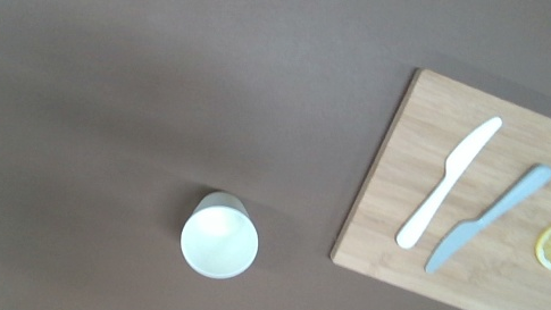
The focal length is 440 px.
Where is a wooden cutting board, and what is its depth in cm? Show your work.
Position in the image: (495, 279)
Endpoints: (454, 305), (524, 109)
Span in pixels = √((524 - 454)² + (305 - 109)²) = 208 px
Real span ≈ 24.0 cm
Distance = focal length × real span / span in pixels = 440 × 24.0 / 208 = 50.8 cm
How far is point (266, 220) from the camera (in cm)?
51.7
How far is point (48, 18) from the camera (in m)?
0.464
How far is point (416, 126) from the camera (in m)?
0.476
